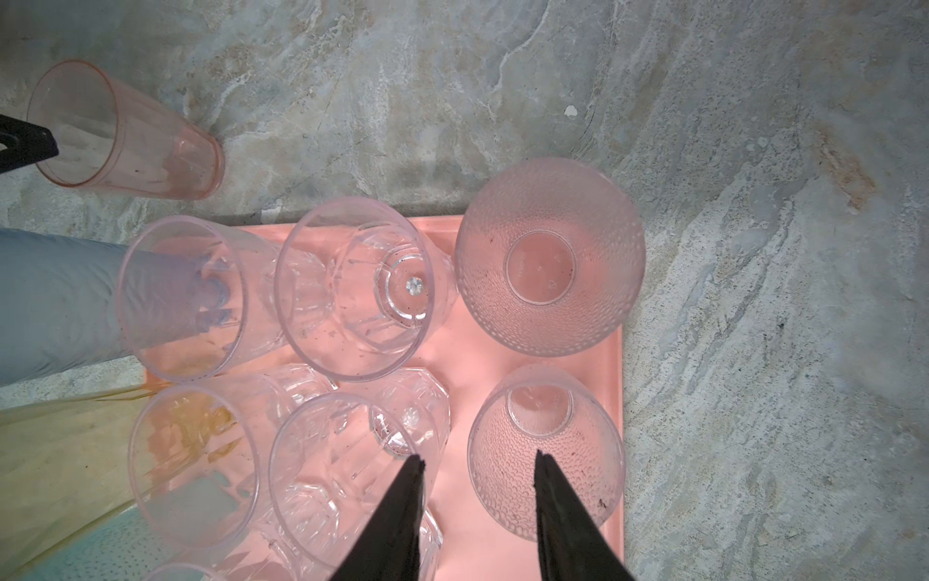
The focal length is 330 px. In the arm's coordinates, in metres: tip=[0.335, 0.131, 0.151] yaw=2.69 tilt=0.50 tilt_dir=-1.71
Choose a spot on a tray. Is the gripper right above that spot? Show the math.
Tray: pixel (469, 361)
Going straight down, the gripper lands at: (507, 362)
Offset right in the picture ≈ -0.028 m
Offset up in the picture ≈ 0.000 m
Picture right, in the arm's axes = (cos(yaw), sin(yaw)) = (cos(2.69), sin(2.69)) = (-0.900, 0.436)
Picture up, in the arm's axes = (-sin(yaw), cos(yaw)) = (-0.436, -0.900)
Move = offset right · picture right + offset up · picture up = -0.028 · (-0.900, 0.436) + 0.000 · (-0.436, -0.900) = (0.025, -0.012) m
New position = tip + move = (0.335, 0.131) + (0.025, -0.012) = (0.360, 0.119) m
Distance to move = √(0.025² + (-0.012)²) = 0.028 m
Lined up (within 0.02 m)? 0.028 ≥ 0.02, so no
